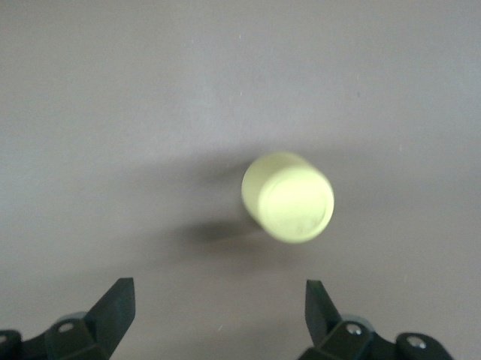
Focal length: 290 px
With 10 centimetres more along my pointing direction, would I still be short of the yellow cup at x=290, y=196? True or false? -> False
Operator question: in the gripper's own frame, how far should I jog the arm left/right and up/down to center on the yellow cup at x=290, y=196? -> Right by 1.8 inches; up by 1.7 inches
